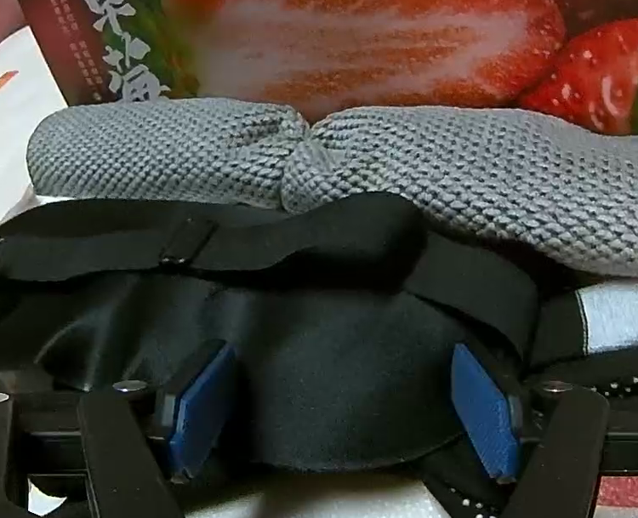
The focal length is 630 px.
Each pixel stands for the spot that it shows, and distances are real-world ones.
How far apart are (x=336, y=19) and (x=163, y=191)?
3.66 inches

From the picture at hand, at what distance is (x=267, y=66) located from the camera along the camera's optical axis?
242mm

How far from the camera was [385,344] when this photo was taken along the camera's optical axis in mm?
150

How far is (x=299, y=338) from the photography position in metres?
0.15

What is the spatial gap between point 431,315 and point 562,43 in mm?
106

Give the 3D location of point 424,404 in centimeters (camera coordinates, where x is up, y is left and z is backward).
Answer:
(-3.4, -2.4, -14.4)

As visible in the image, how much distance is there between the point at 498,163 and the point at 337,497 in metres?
0.10

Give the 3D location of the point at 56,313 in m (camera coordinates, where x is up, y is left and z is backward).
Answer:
(-0.017, 0.078, -0.177)

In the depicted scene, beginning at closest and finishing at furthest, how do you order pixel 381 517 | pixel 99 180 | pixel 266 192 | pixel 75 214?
1. pixel 381 517
2. pixel 75 214
3. pixel 266 192
4. pixel 99 180

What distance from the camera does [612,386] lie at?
136mm

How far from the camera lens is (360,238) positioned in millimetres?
154

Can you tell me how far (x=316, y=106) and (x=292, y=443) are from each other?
0.15 metres

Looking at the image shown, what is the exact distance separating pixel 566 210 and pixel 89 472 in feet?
0.46

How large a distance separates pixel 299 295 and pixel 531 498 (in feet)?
0.33

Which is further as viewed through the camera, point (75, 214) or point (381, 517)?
point (75, 214)

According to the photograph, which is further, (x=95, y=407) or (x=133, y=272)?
(x=133, y=272)

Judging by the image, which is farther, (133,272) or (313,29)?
(313,29)

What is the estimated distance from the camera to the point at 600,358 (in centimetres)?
15.3

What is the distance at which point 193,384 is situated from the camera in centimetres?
10.6

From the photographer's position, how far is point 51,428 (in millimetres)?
86

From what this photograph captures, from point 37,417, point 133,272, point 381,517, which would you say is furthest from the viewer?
point 133,272

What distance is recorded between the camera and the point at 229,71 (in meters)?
0.25

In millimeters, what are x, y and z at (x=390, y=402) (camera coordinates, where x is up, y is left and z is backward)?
(-33, -16, -145)
